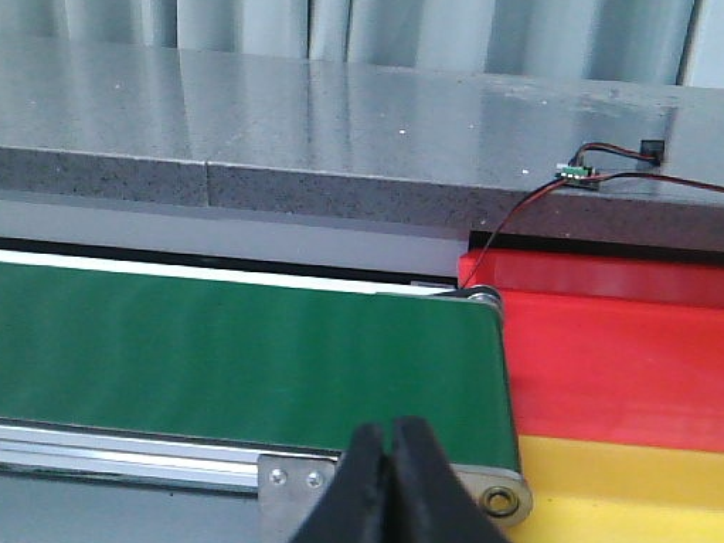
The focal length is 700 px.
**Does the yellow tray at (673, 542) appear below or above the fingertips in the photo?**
Below

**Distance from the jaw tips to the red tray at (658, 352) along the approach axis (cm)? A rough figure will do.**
37 cm

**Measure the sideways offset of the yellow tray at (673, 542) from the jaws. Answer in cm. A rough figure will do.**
Right by 14 cm

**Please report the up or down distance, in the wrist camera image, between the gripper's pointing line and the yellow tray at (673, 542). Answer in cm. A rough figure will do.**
Down by 17 cm

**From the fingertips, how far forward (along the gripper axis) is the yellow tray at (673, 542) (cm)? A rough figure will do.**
18 cm

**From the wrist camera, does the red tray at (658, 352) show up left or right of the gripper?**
Right

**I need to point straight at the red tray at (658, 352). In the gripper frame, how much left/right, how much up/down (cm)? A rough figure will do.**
Right by 20 cm, down by 16 cm

